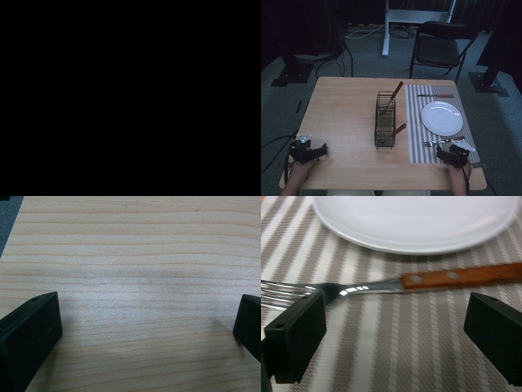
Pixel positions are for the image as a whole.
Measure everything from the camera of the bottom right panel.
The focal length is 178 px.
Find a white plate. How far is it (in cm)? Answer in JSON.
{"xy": [417, 220], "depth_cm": 17.1}
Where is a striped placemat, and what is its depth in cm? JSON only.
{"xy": [400, 343], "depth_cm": 11.2}
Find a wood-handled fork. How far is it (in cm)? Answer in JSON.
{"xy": [388, 282], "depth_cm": 13.0}
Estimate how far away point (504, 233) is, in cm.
16.2
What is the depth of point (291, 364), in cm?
6.5
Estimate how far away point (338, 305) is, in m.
0.128
